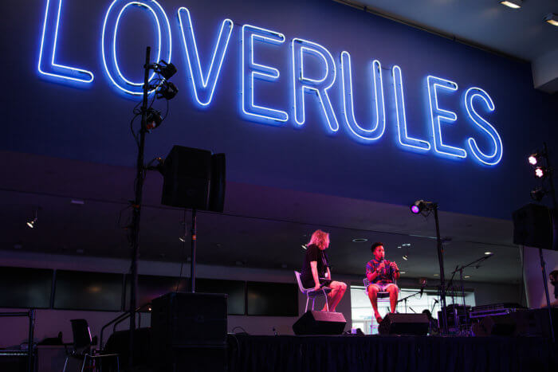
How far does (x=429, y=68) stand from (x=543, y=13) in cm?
204

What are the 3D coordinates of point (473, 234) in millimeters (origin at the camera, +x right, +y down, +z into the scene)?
(3719, 932, 9609)

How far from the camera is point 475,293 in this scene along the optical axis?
1688cm

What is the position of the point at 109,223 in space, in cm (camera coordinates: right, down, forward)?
(-297, 66, 878)

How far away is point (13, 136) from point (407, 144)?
5.58 metres

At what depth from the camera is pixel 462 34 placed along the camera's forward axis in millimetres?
9289

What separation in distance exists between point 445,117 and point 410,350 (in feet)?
15.3

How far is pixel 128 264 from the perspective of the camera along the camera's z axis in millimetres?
12297

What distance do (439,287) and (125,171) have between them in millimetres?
4945

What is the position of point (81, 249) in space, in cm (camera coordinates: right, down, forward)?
(-434, 140, 1102)

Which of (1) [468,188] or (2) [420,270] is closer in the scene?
(1) [468,188]

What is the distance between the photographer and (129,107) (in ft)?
20.3

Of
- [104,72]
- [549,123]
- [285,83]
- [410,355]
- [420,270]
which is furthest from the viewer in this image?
[420,270]

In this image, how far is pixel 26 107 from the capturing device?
18.5ft

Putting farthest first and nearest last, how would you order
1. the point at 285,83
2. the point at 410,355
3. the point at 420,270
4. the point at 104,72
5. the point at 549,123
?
the point at 420,270
the point at 549,123
the point at 285,83
the point at 104,72
the point at 410,355

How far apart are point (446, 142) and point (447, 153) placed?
0.22 metres

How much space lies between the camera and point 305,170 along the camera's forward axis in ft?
23.0

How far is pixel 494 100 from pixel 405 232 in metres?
2.96

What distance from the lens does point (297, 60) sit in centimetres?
759

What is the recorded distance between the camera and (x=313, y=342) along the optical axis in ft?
15.6

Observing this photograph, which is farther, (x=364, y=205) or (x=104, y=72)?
(x=364, y=205)

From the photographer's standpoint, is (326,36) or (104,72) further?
(326,36)

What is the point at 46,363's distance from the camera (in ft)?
35.2
